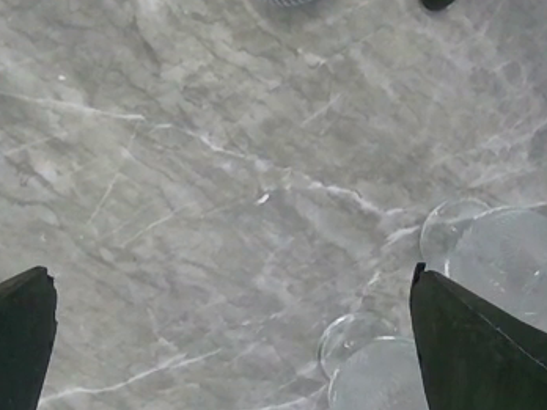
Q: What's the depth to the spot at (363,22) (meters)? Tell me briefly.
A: From the viewpoint of this photo, the spot at (363,22) is 0.347 m away.
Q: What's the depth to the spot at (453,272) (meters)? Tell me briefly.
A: From the viewpoint of this photo, the spot at (453,272) is 0.403 m away.
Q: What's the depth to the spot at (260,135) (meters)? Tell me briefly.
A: From the viewpoint of this photo, the spot at (260,135) is 0.352 m away.
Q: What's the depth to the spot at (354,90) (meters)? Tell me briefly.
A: From the viewpoint of this photo, the spot at (354,90) is 0.357 m away.
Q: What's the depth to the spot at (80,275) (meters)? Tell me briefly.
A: From the viewpoint of this photo, the spot at (80,275) is 0.352 m away.
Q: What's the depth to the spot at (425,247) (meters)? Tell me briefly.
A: From the viewpoint of this photo, the spot at (425,247) is 0.396 m away.
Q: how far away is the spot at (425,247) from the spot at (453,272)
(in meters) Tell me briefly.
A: The real-world distance between the spot at (453,272) and the spot at (425,247) is approximately 0.027 m.
